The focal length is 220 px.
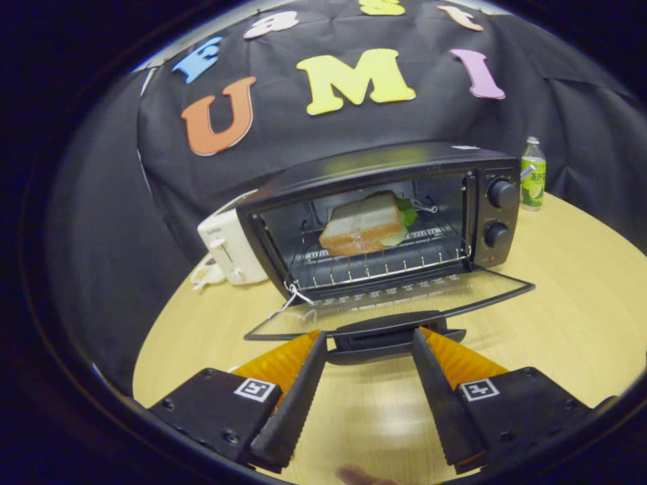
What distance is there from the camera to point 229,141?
61.5cm

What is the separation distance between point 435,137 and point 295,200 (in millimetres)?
594

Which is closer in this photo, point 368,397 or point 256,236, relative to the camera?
point 368,397

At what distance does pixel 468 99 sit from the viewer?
0.453m

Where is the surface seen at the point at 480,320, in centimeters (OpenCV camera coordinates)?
(18.5, 11.2, 19.6)

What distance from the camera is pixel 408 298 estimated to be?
272mm

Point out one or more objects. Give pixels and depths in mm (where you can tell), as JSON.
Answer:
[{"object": "green-labelled bottle", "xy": [536, 177], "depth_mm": 273}, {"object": "round wooden table", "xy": [582, 303]}, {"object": "thin white string", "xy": [309, 301]}, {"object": "black toaster oven", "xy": [400, 172], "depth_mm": 196}, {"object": "white pop-up toaster", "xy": [228, 249], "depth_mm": 377}]

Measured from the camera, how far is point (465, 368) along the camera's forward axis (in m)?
0.071

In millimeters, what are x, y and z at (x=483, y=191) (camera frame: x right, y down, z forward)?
(172, -67, 185)

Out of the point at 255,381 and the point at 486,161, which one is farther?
the point at 486,161

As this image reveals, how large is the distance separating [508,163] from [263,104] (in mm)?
725

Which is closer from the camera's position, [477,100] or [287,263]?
[287,263]

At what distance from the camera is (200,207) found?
726 millimetres

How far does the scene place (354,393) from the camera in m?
0.171

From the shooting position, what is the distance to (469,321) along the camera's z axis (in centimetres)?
20.3

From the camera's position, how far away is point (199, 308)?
38.4 centimetres

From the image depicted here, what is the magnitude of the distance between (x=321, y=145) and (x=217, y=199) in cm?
42.1

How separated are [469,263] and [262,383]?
29.0cm
